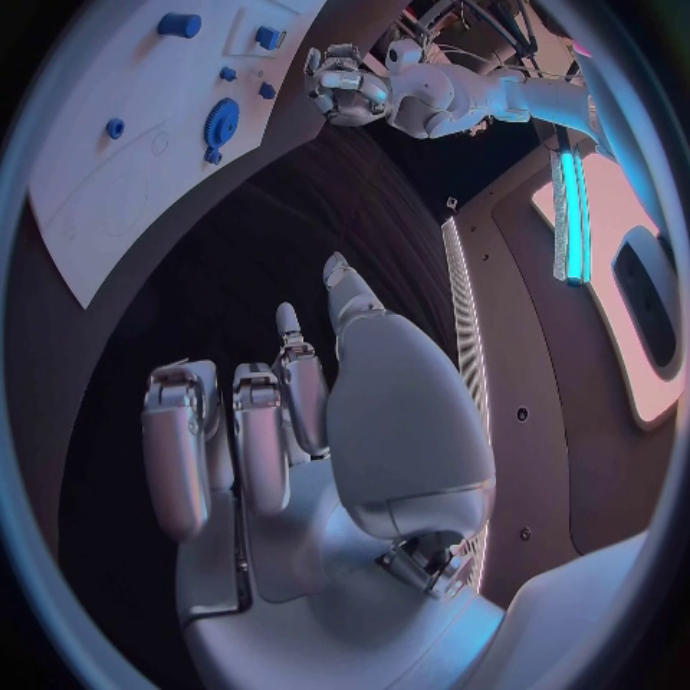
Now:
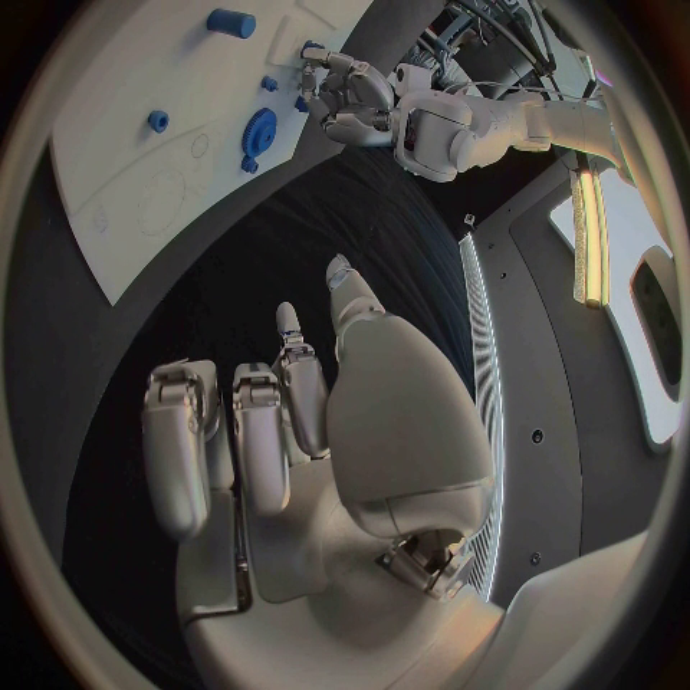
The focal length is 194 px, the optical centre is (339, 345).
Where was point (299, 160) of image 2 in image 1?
[269, 146]
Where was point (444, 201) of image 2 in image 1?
[426, 185]
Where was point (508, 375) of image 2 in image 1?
[491, 354]
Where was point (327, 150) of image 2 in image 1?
[300, 134]
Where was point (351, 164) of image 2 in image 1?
[328, 148]
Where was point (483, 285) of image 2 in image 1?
[466, 268]
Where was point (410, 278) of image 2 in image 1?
[390, 261]
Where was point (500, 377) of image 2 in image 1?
[484, 356]
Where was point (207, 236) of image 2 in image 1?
[175, 231]
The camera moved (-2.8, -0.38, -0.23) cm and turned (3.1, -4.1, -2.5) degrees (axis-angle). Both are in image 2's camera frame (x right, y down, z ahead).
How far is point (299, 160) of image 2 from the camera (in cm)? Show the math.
Match in image 1: (269, 146)
Lens distortion: too large to triangulate
Estimated depth: about 40.8 cm
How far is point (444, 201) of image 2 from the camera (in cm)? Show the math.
Match in image 1: (426, 185)
Lens distortion: too large to triangulate
Estimated depth: about 231.0 cm
